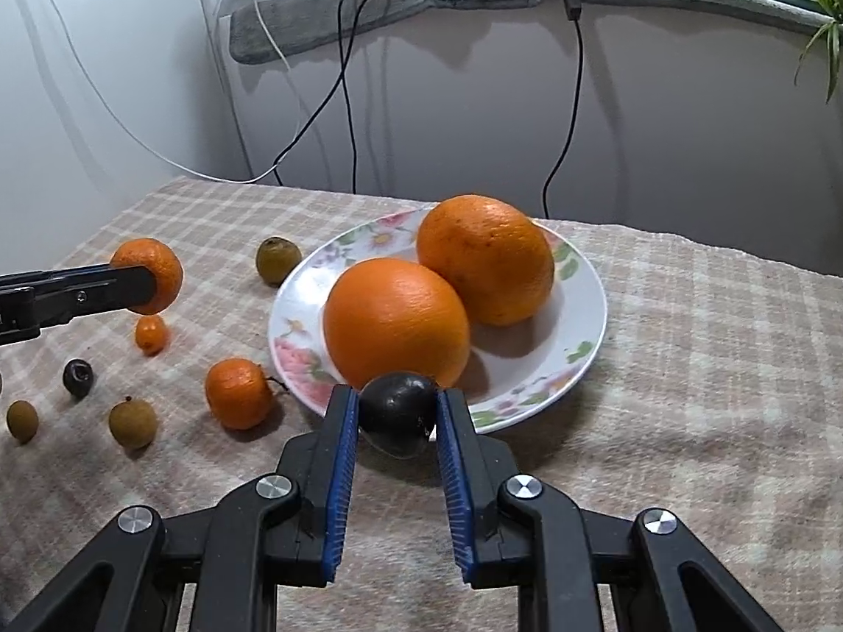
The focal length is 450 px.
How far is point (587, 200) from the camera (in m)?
0.461
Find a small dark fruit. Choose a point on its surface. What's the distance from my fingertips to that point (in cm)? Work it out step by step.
Where the fingertips would meet: at (396, 410), depth ≈ 12.9 cm
Small dark fruit: at (398, 404), depth ≈ 11.7 cm
Ahead = object depth − fingertip depth = 11.7 − 12.9 = -1.2 cm
Right of the fingertips ≈ 0.1 cm
Down from the fingertips ≈ -0.5 cm
Straight-line distance = √(ahead² + right² + down²) = √((-1.2)² + 0.1² + (-0.5)²) = 1.3 cm
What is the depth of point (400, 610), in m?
0.137
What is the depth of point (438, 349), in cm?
18.1
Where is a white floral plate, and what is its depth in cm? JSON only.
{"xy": [521, 367], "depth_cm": 21.5}
